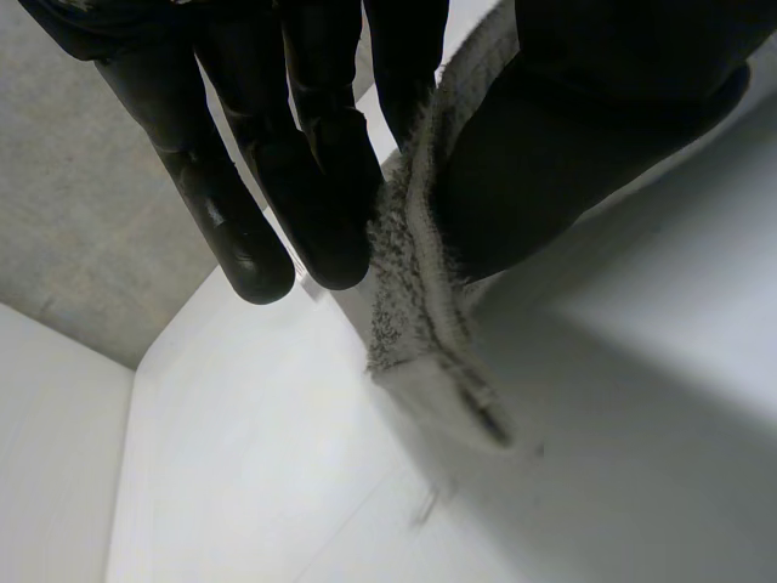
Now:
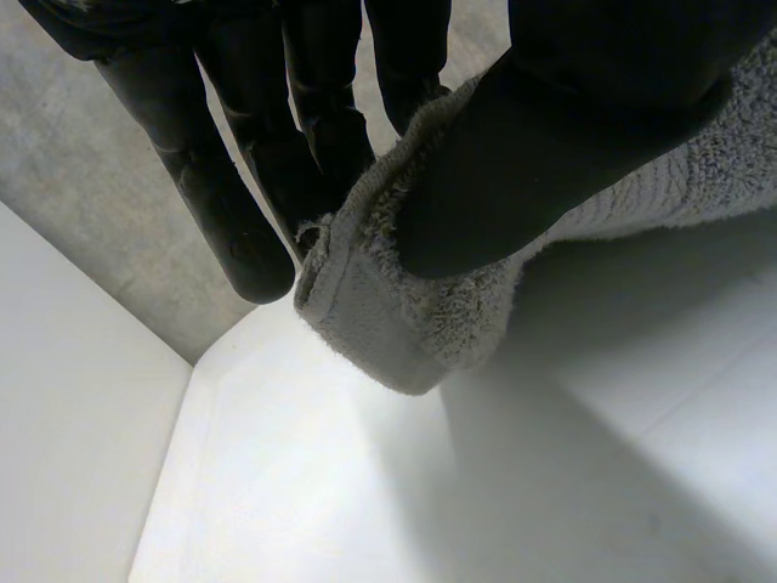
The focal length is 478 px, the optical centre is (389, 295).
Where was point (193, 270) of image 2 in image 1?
[113, 277]
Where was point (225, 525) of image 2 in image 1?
[187, 502]
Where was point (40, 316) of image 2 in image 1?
out of view
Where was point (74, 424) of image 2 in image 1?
[21, 447]
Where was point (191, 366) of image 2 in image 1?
[132, 370]
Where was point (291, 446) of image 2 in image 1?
[235, 421]
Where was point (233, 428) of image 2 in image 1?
[182, 418]
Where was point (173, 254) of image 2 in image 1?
[88, 265]
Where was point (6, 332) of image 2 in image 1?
out of view
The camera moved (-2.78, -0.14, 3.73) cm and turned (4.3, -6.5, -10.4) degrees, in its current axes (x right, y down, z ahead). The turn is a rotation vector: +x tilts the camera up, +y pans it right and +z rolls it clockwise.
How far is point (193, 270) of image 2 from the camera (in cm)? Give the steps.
In image 1: (113, 277)
Lens distortion: small
Without the rotation = (113, 277) rotated by (-4.3, 6.5, 10.4) degrees = (186, 271)
Disparity in x = 186 - 193 = -7 px, too small to triangulate
Depth by eye ≈ 65.3 cm
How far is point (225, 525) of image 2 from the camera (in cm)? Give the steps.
In image 1: (187, 502)
Lens distortion: small
Without the rotation = (187, 502) rotated by (-4.3, 6.5, 10.4) degrees = (206, 500)
Disparity in y = 500 - 525 = -25 px
Pixels from centre = 500 - 295 = 205 px
Depth = (focal length * move down - pixels from centre * move ahead) / disparity = (478 * (-0.14) - 205 * 3.73) / (-25) = (-66.92 - 764.65) / (-25) = -831.57 / (-25) = 33.3 cm
